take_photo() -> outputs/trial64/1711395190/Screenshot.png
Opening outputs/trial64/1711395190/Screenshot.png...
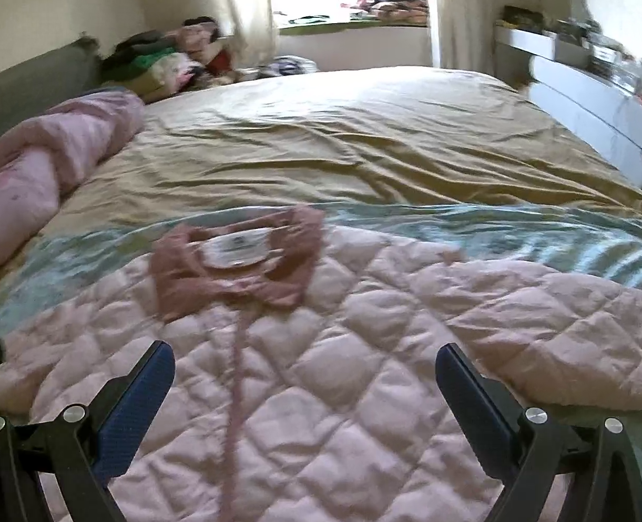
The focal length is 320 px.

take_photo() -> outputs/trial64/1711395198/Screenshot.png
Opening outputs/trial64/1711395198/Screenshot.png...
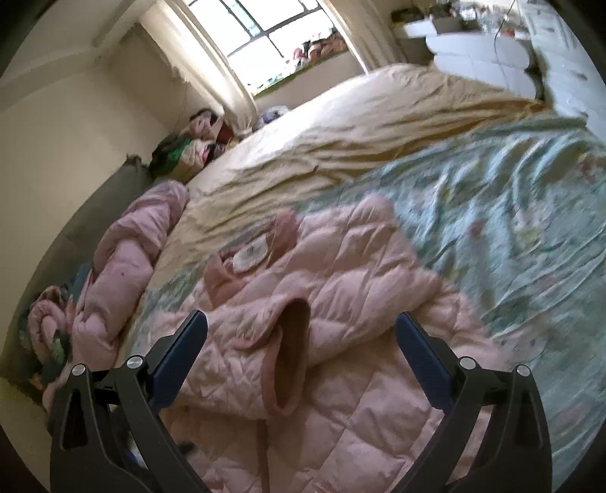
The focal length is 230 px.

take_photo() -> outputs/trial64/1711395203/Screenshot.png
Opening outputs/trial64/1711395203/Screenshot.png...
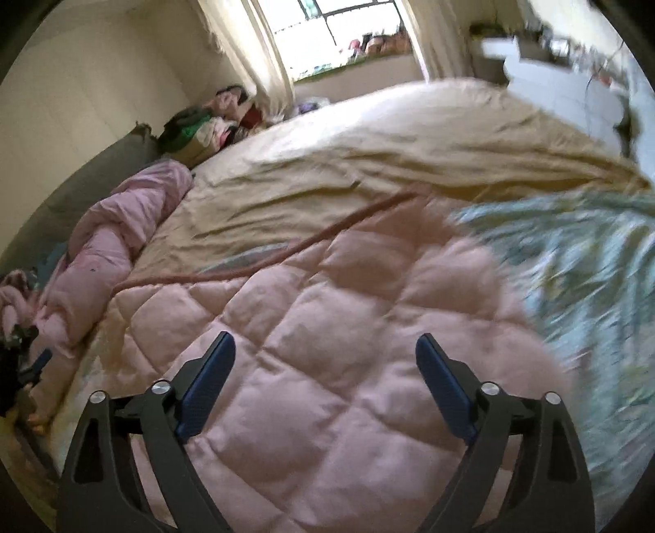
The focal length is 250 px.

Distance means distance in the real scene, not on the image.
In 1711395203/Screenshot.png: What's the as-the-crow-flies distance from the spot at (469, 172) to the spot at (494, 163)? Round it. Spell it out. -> six centimetres
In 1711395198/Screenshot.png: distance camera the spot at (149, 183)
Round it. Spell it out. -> one hundred sixty-nine centimetres
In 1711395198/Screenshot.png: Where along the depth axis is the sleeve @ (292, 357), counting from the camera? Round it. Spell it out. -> twenty-four centimetres
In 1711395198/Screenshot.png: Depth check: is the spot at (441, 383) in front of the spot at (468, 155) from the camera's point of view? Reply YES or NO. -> YES
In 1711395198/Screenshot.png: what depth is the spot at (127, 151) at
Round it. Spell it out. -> one hundred seventy-seven centimetres
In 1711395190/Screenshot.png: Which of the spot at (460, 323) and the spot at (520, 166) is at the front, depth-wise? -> the spot at (460, 323)
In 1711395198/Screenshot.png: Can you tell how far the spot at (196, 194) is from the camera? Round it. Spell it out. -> one hundred twenty-seven centimetres
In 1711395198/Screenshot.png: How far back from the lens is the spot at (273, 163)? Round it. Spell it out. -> eighty-one centimetres
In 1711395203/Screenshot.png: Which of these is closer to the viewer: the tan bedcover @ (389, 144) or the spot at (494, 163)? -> the spot at (494, 163)
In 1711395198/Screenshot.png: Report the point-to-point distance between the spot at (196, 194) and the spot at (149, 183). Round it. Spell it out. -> eighty-seven centimetres
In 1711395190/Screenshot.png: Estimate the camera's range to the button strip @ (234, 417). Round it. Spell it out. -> twenty-five centimetres
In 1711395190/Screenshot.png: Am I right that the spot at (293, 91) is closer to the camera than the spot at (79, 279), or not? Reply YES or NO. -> NO
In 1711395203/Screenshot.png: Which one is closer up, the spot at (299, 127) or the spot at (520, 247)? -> the spot at (520, 247)
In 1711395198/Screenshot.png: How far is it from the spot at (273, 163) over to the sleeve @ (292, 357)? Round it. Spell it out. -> seventy-two centimetres
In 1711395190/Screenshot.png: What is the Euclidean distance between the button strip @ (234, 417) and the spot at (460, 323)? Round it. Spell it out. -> twenty-two centimetres
